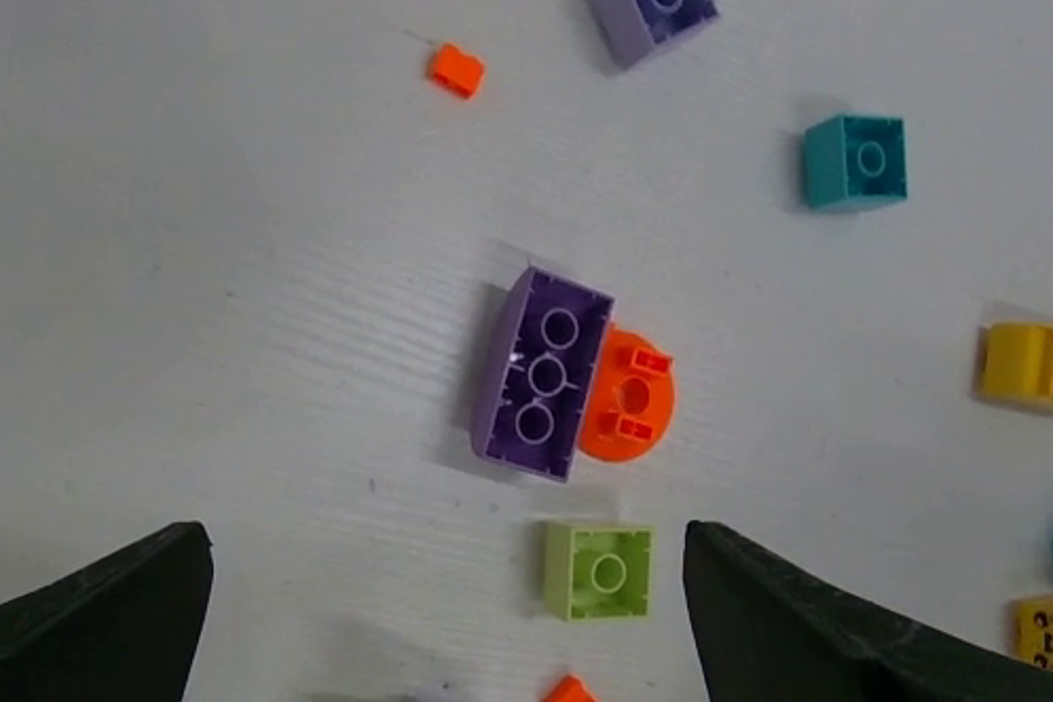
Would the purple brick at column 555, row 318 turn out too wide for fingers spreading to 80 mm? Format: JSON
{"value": false}
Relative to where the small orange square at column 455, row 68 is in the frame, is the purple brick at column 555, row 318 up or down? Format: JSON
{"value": "down"}
